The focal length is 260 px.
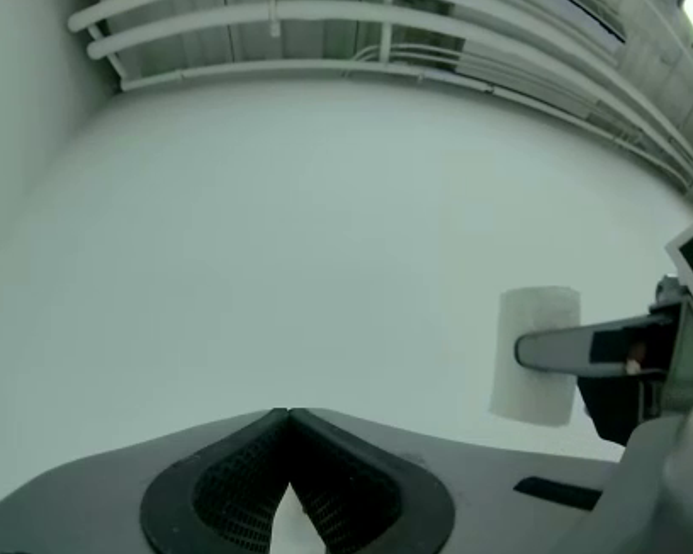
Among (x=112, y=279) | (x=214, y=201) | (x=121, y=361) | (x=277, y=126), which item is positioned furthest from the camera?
(x=277, y=126)

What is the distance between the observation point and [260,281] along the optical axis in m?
0.469

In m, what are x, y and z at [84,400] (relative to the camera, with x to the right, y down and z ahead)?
(-0.448, 0.225, 0.272)

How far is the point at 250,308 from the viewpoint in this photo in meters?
0.437

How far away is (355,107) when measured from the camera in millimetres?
936

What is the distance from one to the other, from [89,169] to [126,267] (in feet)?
1.805

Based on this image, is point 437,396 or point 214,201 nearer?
point 437,396

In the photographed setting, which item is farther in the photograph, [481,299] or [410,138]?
[410,138]

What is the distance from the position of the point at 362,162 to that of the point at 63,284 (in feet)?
2.807

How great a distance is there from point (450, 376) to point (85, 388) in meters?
0.664

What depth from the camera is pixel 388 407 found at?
396 millimetres

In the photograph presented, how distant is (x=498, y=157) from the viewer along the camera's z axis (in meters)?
0.922

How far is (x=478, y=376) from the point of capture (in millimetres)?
453

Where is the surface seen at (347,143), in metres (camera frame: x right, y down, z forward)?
(0.016, -0.423, 0.777)

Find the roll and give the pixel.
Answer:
(532,398)

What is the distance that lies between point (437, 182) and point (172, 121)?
0.968m

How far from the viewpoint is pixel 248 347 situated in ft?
1.312

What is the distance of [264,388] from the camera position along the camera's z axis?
1.220 ft
